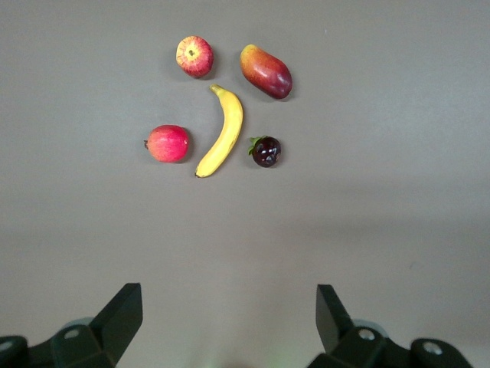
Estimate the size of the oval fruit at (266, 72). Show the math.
True size ~ 11.4 cm
Endpoints: (240, 56), (291, 88)
Apparent size = sqrt((291 - 240)**2 + (88 - 56)**2) = 60 px
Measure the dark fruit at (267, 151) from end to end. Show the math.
True size ~ 6.3 cm
Endpoints: (249, 151), (280, 151)
Apparent size = 280 - 249 = 31 px
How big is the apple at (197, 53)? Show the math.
True size ~ 6.7 cm
Endpoints: (182, 69), (208, 43)
Apparent size = sqrt((208 - 182)**2 + (69 - 43)**2) = 37 px
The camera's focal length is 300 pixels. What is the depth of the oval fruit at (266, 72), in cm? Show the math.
Depth = focal length * true size / apparent size = 300 * 11.4 / 60 = 57.0 cm
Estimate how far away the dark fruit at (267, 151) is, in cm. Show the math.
Depth = focal length * true size / apparent size = 300 * 6.3 / 31 = 61.0 cm
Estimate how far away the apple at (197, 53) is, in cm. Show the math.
Depth = focal length * true size / apparent size = 300 * 6.7 / 37 = 54.3 cm
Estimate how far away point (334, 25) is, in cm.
58.7
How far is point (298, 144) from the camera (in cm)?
62.3
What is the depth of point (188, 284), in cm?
67.7
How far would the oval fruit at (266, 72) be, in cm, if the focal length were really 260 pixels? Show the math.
Depth = focal length * true size / apparent size = 260 * 11.4 / 60 = 49.4 cm
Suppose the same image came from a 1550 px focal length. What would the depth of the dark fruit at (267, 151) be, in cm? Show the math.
Depth = focal length * true size / apparent size = 1550 * 6.3 / 31 = 315.0 cm
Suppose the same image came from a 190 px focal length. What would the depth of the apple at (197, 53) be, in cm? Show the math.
Depth = focal length * true size / apparent size = 190 * 6.7 / 37 = 34.4 cm
